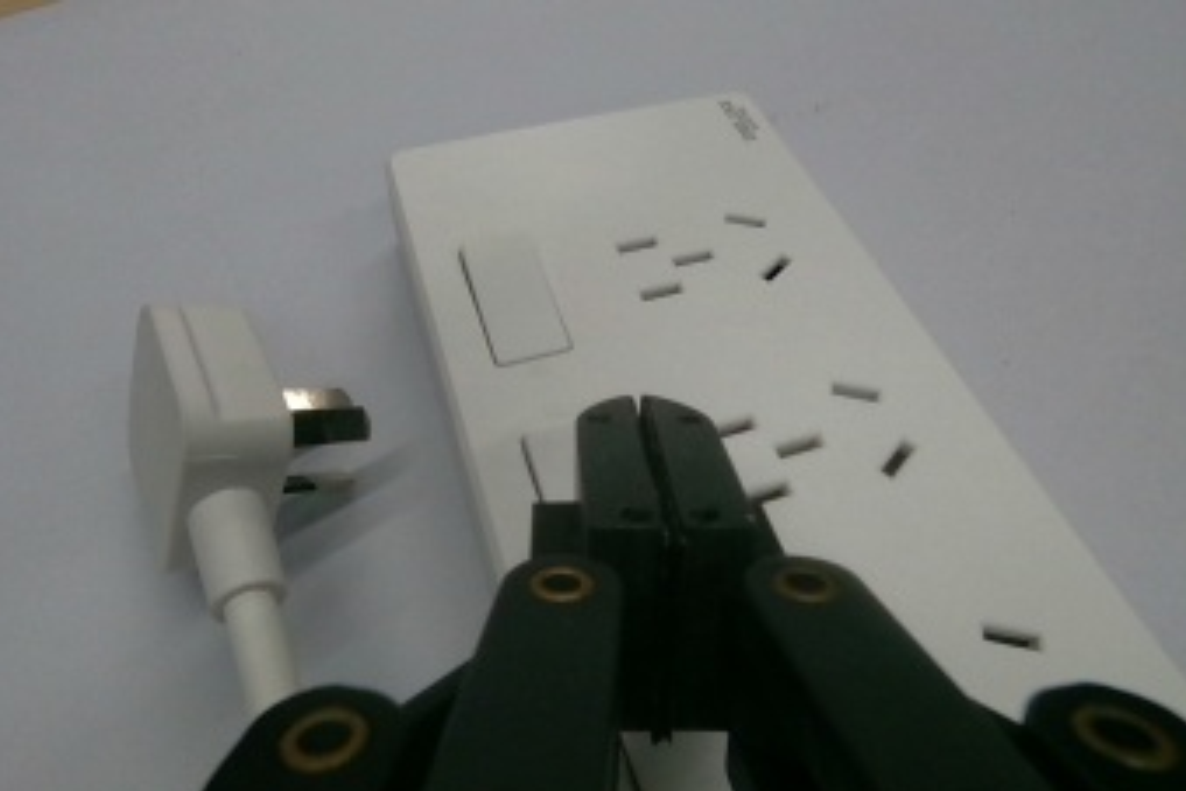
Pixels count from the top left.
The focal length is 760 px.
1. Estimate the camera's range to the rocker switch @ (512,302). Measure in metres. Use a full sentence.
The range from the camera to the rocker switch @ (512,302) is 0.138 m.
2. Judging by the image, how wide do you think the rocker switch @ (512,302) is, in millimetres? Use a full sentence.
In reality, the rocker switch @ (512,302) is 14 mm wide.
